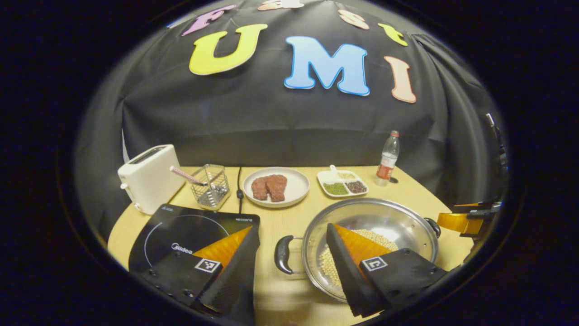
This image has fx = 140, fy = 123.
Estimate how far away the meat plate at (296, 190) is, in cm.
45.1
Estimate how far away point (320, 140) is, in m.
0.58
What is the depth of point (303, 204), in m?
0.40
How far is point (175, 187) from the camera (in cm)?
40.1
